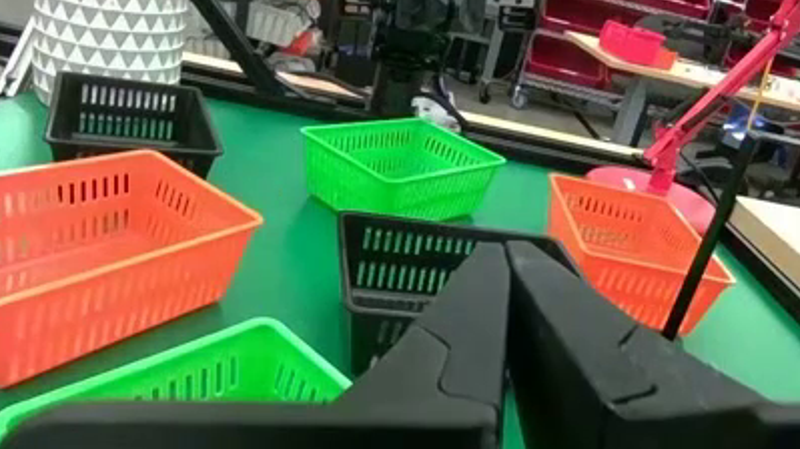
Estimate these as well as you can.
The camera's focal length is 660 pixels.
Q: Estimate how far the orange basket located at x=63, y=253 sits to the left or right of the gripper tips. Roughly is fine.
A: left 0.23 m
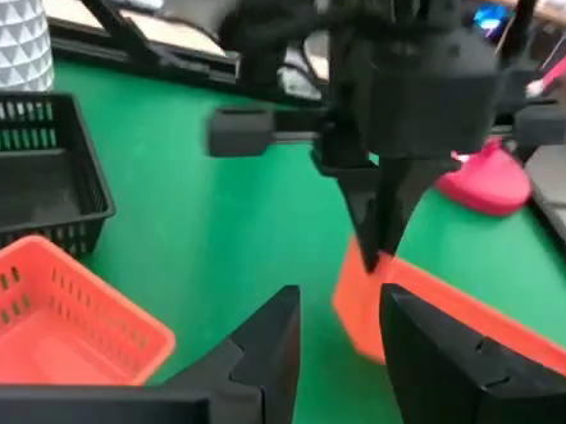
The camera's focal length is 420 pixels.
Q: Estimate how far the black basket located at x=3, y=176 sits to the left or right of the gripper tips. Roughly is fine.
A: left 0.25 m
